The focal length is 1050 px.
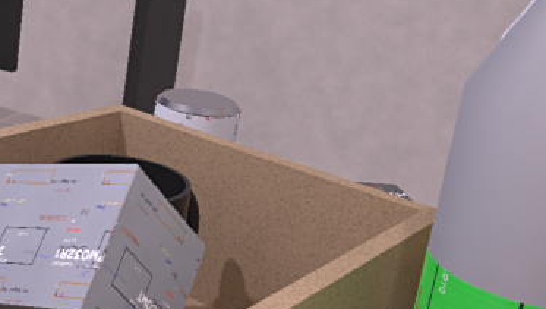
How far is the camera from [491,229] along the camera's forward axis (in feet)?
1.441

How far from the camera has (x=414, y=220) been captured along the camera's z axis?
0.625m

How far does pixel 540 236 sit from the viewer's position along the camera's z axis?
1.413 ft

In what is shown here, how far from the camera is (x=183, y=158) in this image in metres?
0.727

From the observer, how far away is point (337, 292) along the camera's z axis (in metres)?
0.525

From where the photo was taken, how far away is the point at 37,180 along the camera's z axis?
476 mm

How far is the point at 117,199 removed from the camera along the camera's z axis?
44.7 centimetres

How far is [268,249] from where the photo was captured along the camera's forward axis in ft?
2.313

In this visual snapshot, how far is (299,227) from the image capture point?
0.690 meters
